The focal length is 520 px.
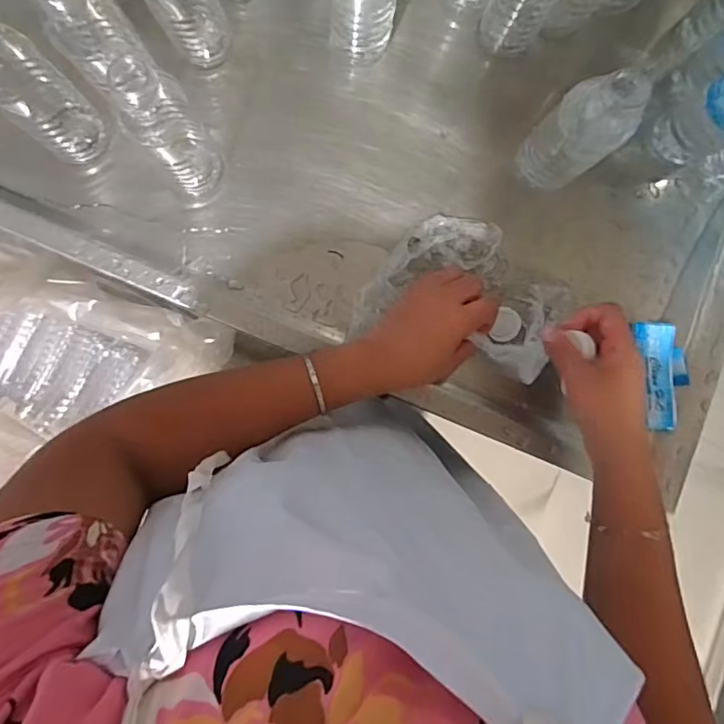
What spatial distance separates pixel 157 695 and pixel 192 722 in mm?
17

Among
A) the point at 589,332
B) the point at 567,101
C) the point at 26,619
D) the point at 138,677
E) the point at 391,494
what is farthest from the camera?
the point at 589,332

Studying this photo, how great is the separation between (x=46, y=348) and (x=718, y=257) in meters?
0.87

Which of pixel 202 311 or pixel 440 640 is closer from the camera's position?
pixel 440 640

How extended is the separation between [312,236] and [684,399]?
38.5 cm

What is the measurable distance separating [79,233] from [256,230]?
16.5 cm

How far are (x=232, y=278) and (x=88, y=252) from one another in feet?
0.46

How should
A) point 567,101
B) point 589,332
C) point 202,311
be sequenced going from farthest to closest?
point 202,311 → point 589,332 → point 567,101

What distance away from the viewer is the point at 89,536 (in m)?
0.27

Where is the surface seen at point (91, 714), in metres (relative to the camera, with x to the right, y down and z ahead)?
(-0.085, 0.108, 0.178)

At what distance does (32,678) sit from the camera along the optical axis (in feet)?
0.61

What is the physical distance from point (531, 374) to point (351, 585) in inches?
12.93

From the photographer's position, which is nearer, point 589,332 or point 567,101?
point 567,101

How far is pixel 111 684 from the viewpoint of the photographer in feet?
0.62

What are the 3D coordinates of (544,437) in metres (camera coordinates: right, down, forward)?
(0.170, 0.064, 0.504)

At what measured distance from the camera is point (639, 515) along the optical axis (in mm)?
389

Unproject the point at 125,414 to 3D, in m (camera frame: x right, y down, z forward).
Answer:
(-0.165, 0.032, 0.368)

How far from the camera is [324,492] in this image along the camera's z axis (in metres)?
0.28

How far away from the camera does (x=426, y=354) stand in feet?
1.37

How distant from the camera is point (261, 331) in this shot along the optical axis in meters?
0.49

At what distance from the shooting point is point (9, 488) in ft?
1.03

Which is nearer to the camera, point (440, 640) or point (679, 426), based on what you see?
point (440, 640)

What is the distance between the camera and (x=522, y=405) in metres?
0.51
